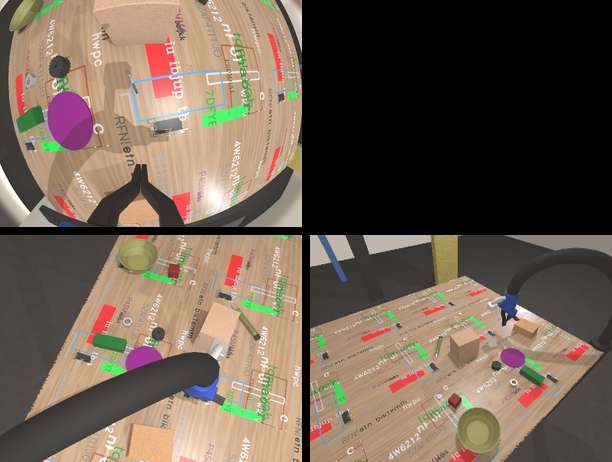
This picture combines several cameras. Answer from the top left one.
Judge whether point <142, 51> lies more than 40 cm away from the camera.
no

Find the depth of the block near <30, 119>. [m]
0.144

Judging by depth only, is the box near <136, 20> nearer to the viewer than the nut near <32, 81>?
yes

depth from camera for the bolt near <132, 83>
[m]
0.163

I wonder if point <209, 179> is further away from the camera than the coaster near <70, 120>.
yes

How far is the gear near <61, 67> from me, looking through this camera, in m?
0.139

